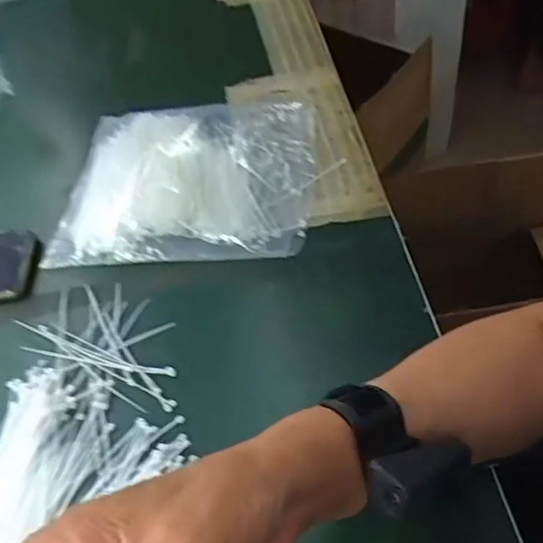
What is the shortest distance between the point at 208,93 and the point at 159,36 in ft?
0.416

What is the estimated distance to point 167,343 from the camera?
53.7cm

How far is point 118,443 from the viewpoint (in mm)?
416

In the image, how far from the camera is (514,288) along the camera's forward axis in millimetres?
1165

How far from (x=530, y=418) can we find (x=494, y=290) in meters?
0.918

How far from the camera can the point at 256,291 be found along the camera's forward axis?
51.6 cm

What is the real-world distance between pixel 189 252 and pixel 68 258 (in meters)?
0.112

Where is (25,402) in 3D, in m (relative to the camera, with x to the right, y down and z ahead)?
(-0.178, 0.105, 0.442)

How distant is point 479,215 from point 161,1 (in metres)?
0.613

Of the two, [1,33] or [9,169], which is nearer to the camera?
[9,169]

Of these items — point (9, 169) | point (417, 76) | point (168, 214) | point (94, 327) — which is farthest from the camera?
point (417, 76)

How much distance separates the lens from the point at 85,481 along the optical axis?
1.302 ft

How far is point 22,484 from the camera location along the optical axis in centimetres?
40.3

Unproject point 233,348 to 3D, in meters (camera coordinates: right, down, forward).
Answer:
(-0.033, 0.080, 0.542)

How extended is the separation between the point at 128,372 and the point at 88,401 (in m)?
0.036

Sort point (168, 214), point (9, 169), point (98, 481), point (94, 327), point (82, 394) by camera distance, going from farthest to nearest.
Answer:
point (9, 169) > point (168, 214) > point (94, 327) > point (82, 394) > point (98, 481)

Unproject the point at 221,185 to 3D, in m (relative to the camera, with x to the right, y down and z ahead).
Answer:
(-0.038, -0.070, 0.551)

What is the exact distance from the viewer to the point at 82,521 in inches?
8.55

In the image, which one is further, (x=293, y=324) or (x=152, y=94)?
(x=152, y=94)

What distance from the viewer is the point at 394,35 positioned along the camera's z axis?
1.504 m

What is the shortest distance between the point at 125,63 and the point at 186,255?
1.207 ft

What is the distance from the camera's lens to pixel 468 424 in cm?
29.7

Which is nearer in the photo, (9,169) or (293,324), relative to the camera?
(293,324)
